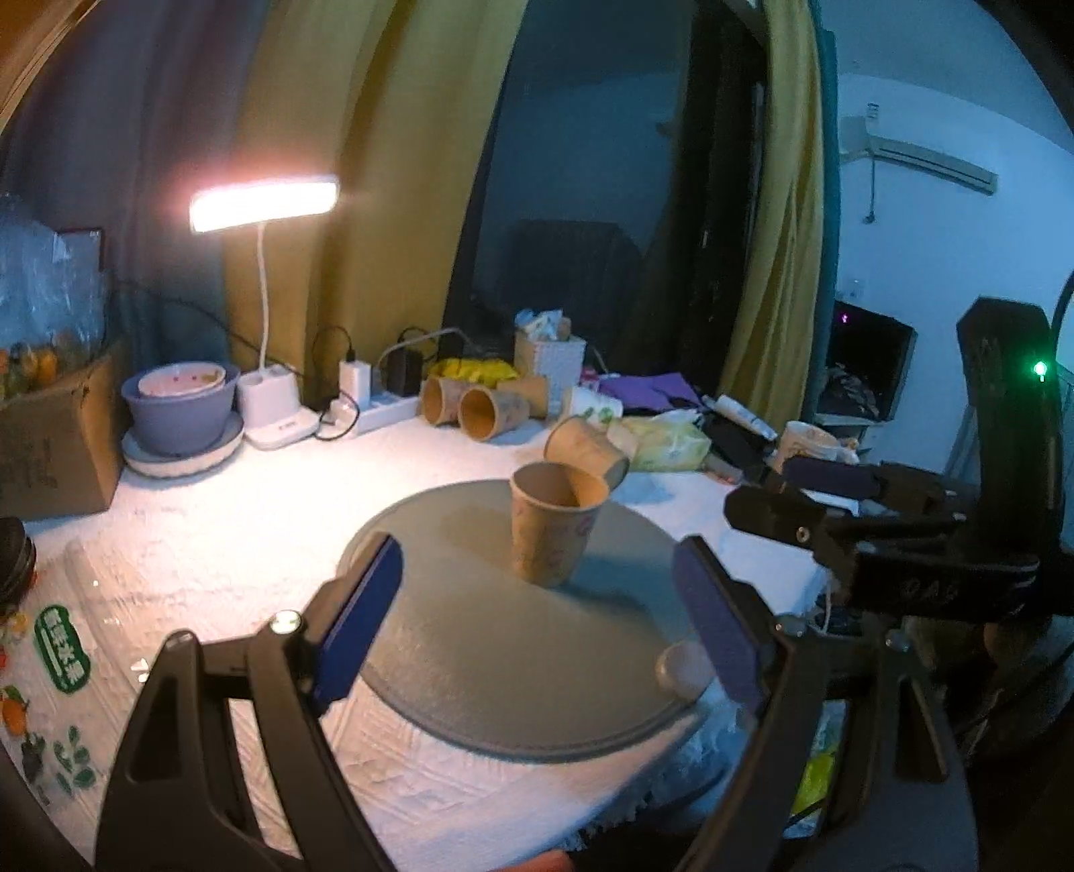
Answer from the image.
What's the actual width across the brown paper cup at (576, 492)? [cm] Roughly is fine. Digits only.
6

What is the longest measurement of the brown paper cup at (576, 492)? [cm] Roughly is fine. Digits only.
10

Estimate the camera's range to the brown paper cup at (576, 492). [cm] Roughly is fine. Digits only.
34

